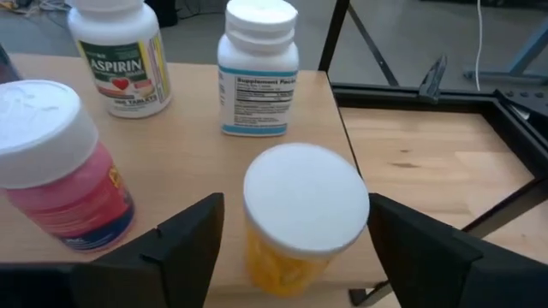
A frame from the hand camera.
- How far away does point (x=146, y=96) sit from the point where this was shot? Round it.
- 8 in
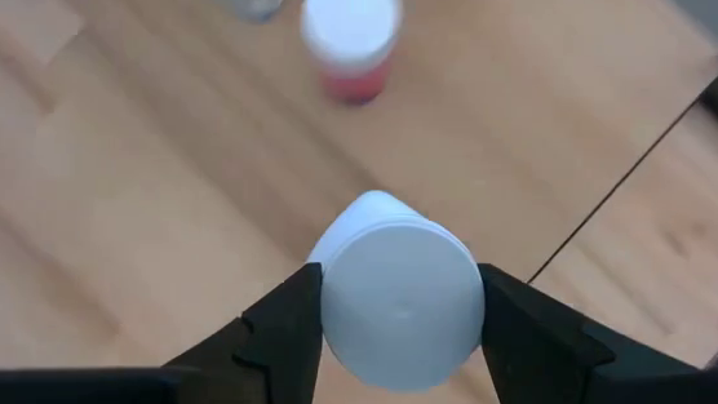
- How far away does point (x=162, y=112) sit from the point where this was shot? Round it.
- 11 in
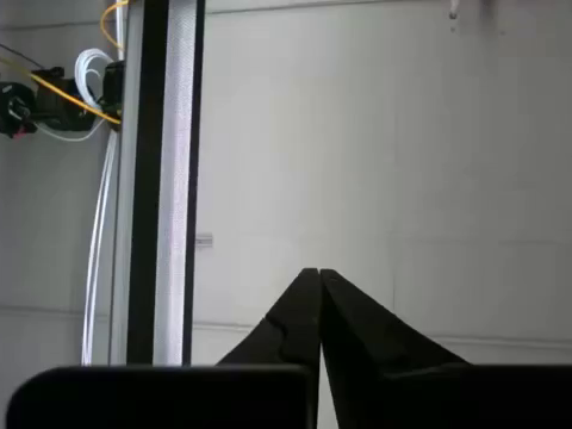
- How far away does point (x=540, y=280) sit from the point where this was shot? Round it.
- 22 in
